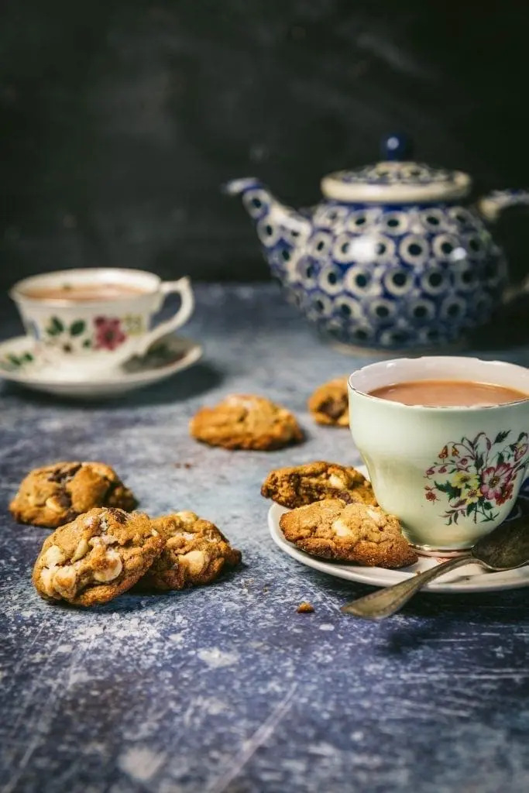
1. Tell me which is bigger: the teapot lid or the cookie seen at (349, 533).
the teapot lid
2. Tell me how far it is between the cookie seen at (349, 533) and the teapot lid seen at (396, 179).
39.2 centimetres
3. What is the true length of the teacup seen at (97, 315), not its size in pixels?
10.8 centimetres
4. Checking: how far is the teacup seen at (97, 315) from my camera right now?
96.9 centimetres
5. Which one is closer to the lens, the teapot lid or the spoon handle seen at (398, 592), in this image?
the spoon handle
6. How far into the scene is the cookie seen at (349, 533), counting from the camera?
68.8 centimetres
